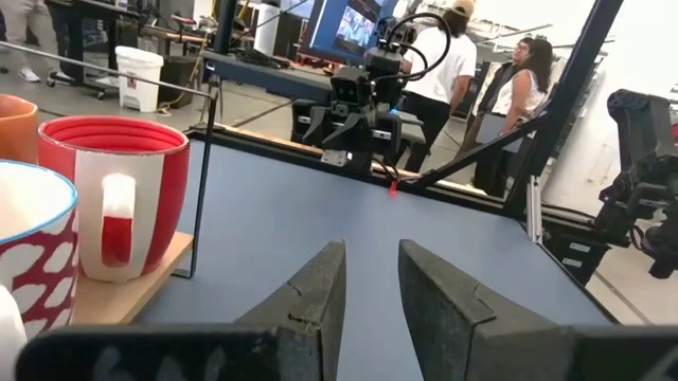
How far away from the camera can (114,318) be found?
22.8cm

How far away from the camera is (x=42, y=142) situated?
0.204m

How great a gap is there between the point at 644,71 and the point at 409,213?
3.962 m

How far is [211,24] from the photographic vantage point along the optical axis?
4365 mm

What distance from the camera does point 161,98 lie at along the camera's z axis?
11.934 ft

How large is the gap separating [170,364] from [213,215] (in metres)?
0.458

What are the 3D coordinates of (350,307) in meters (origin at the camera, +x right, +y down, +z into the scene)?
(0.009, 0.119, 0.362)

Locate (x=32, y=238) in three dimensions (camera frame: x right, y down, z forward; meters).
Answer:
(-0.112, 0.016, 0.122)

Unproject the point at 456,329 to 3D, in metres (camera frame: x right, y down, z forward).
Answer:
(0.022, 0.026, 0.066)

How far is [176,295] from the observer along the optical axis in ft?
1.039

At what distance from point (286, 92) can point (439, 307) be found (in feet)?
3.619

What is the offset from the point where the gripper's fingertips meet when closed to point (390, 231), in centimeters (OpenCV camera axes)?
(6.8, 4.1, 44.5)

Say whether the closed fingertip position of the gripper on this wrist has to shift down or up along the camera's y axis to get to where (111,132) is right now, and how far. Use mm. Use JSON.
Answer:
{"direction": "up", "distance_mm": 66}

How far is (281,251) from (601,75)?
4361 millimetres

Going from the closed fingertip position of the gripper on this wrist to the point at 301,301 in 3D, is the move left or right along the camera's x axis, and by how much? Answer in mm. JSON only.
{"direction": "left", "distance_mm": 18}

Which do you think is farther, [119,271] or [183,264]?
[183,264]

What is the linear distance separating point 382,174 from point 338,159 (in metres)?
0.104

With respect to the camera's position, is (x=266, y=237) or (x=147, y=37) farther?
(x=147, y=37)

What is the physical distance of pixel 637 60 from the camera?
129.21 inches

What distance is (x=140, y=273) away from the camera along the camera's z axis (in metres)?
0.261

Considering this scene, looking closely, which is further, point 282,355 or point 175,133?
point 175,133

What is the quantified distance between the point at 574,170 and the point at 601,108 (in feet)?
2.120

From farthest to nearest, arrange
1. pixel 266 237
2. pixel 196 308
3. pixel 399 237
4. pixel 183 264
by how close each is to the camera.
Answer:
1. pixel 399 237
2. pixel 266 237
3. pixel 183 264
4. pixel 196 308

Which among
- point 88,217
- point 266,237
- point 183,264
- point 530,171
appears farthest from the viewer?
point 530,171

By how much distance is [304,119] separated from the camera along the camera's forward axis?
565mm

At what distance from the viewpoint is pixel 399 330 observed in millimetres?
348

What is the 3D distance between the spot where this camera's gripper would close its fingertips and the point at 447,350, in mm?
43
